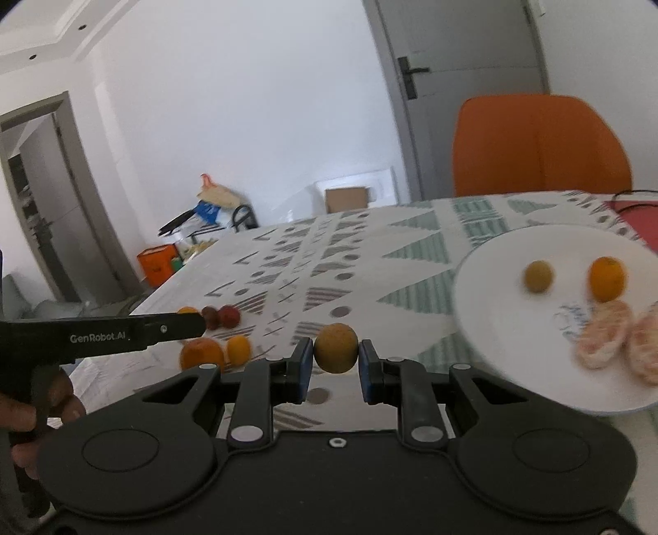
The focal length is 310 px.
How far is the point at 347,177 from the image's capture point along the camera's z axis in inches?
65.86

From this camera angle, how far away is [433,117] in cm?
138.8

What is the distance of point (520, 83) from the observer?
1.153 meters

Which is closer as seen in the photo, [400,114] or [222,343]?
[222,343]

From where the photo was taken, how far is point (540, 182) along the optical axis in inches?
22.93

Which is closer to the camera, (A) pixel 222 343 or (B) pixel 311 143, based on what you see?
(A) pixel 222 343

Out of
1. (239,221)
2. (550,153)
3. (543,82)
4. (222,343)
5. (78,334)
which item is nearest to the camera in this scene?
(78,334)

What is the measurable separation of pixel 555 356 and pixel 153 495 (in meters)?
0.217

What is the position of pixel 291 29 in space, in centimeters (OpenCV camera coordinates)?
(-25.7, -133.0, 128.1)

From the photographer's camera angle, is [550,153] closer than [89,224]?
Yes

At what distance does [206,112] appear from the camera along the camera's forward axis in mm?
1642

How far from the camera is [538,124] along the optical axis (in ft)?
1.810

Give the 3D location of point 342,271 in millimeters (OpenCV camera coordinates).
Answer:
(5, -1, 332)

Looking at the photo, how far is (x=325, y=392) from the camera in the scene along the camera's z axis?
202 mm

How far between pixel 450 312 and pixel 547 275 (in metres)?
0.088

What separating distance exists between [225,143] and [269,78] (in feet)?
1.647

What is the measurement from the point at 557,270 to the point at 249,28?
1.914 m

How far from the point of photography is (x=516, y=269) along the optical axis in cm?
22.8

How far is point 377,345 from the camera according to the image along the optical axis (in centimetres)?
22.9

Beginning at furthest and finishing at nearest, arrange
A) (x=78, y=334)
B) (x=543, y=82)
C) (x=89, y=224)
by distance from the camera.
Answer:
(x=89, y=224)
(x=543, y=82)
(x=78, y=334)

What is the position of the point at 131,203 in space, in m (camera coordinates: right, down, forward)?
(-1.775, -0.592, 2.155)

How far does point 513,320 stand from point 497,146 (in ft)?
1.757

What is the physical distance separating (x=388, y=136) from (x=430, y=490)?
5.479 feet
